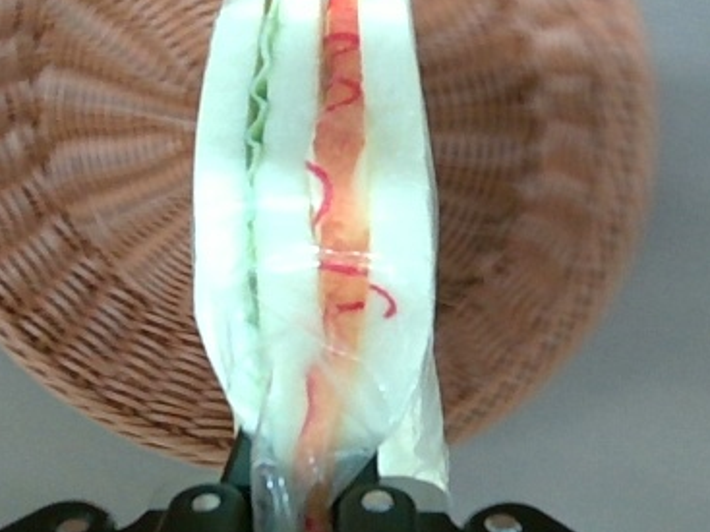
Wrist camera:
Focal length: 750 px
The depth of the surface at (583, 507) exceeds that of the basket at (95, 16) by 7.8 cm.
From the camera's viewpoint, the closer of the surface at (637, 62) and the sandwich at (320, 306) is the sandwich at (320, 306).
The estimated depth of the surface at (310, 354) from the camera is 13.8 cm.
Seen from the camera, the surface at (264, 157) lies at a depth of 15.4 cm.
